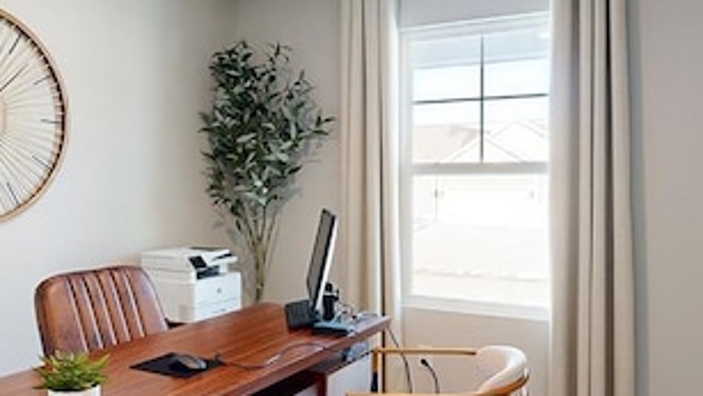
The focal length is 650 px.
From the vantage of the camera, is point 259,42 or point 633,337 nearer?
point 633,337

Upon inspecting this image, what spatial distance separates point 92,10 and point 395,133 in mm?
1716

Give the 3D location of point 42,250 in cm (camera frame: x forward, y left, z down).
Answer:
(299, 144, 24)

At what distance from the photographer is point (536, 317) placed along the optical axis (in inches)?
135

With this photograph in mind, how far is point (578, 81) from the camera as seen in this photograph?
10.4 feet

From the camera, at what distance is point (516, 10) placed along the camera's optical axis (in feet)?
11.2

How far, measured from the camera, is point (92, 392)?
1430mm

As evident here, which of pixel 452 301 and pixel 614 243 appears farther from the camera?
pixel 452 301

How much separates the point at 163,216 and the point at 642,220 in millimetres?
2512

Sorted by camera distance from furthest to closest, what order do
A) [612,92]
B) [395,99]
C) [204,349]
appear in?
1. [395,99]
2. [612,92]
3. [204,349]

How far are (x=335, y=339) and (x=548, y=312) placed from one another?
1547mm

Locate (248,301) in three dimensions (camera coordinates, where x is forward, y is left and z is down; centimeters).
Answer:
(420, 67, 66)

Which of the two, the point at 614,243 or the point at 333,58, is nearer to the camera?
the point at 614,243

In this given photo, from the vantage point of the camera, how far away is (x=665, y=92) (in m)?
3.08

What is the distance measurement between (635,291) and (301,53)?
7.53ft

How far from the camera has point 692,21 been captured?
9.91 ft

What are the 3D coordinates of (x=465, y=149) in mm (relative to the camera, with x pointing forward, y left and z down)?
(3681, -636, -273)

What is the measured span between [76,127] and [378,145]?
5.18 feet

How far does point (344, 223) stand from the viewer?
147 inches

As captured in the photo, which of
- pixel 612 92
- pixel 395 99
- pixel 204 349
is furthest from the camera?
pixel 395 99

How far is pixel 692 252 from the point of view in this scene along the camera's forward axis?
10.0 feet

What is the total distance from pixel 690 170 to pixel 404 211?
1.45 metres

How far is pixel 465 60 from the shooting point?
3669mm
